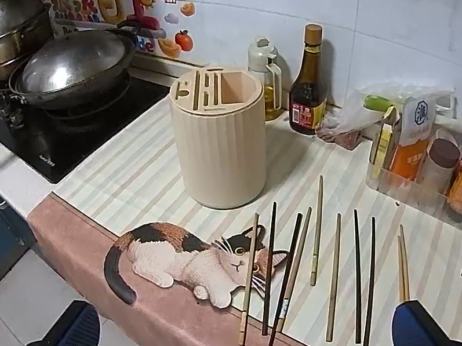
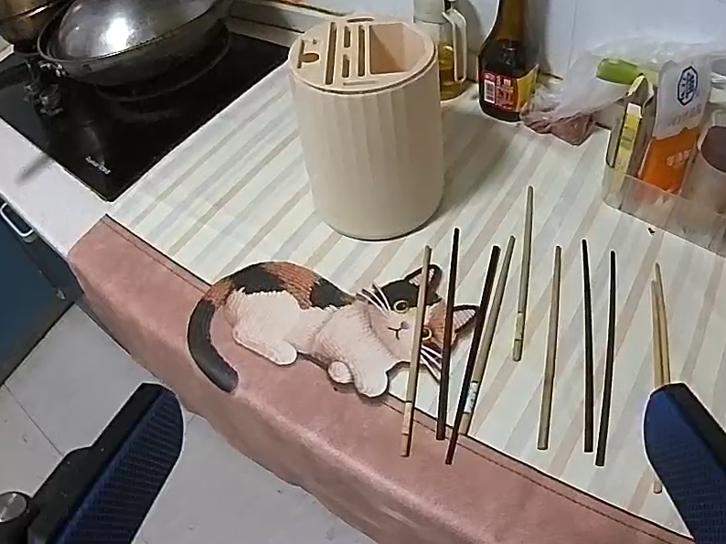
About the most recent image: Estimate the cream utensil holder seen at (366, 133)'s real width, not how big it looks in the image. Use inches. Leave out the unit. 5.6
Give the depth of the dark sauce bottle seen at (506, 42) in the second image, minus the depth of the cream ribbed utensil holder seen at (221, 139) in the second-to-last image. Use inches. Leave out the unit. 6.8
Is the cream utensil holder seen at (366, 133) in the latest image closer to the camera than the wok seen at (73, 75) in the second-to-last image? yes
